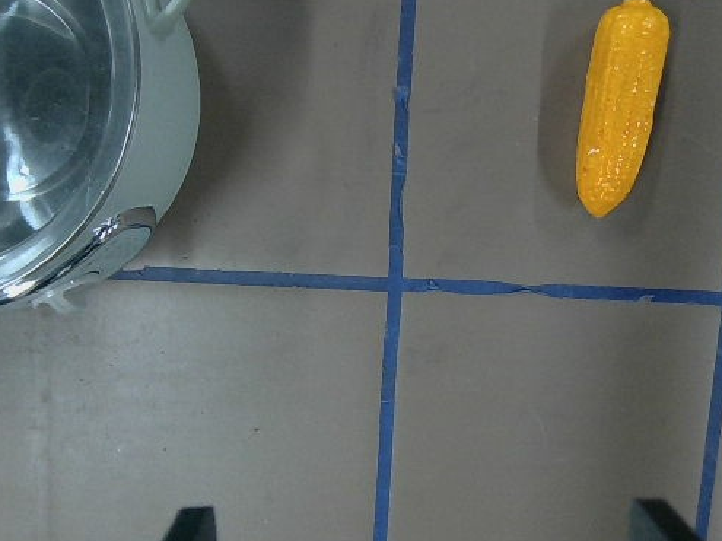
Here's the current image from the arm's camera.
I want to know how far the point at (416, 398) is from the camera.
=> about 480mm
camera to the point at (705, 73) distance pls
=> about 450mm
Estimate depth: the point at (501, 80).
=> about 452mm
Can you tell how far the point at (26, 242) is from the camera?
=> about 342mm
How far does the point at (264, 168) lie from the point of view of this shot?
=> about 460mm
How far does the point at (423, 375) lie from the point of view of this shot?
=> about 478mm
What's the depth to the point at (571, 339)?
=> about 474mm
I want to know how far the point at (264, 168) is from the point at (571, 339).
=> about 245mm
